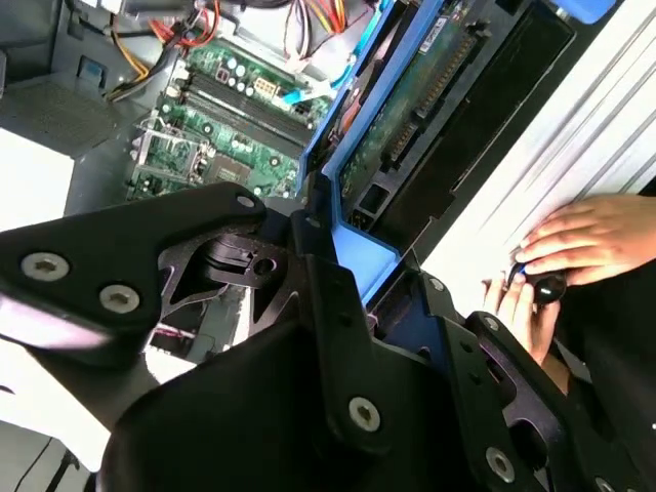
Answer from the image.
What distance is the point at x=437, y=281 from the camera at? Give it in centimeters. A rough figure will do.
13
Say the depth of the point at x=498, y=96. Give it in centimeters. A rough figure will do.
11
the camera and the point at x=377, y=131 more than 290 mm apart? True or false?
false
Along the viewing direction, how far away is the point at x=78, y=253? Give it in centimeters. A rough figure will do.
7
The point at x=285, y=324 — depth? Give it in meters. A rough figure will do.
0.09
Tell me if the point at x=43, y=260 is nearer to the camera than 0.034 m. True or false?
false
